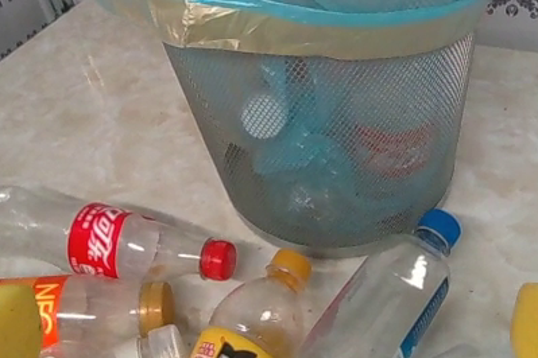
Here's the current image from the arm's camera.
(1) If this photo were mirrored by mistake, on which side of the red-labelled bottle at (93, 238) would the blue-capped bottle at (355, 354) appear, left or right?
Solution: left
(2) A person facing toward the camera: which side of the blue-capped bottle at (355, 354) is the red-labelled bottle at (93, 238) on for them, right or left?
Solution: right
